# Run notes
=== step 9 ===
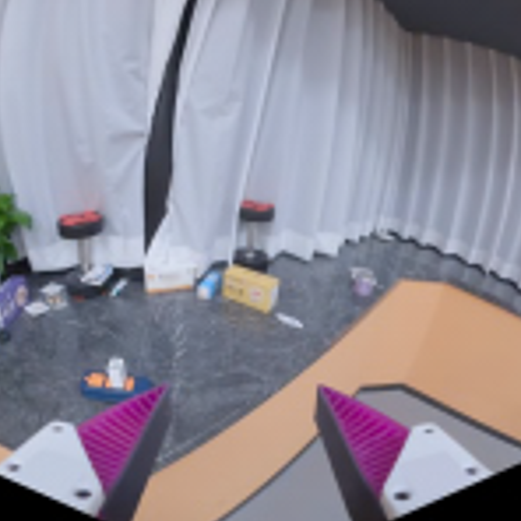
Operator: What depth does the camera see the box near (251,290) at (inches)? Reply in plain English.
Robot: The depth is 39.1 inches.
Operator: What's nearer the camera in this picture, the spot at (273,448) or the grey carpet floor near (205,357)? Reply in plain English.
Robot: The grey carpet floor near (205,357) is closer.
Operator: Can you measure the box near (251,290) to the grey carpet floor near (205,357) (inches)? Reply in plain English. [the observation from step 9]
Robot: ~11.8 inches
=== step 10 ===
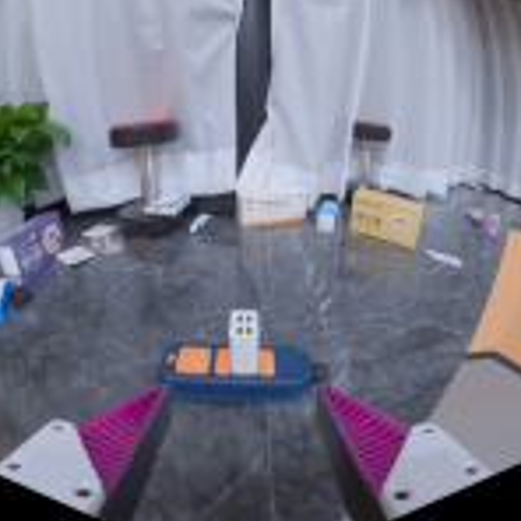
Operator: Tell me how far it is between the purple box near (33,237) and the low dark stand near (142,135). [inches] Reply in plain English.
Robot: Estimated: 12.4 inches.
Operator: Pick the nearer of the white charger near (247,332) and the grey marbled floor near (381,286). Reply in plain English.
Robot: The white charger is nearer the lens.
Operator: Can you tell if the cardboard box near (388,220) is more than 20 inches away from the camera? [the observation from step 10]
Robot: Yes.
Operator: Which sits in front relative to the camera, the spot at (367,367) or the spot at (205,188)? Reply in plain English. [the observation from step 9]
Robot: The spot at (205,188), by the look of it.
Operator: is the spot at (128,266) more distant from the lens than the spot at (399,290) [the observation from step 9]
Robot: No.
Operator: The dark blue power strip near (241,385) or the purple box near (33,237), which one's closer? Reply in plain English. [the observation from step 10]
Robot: The dark blue power strip is closest.
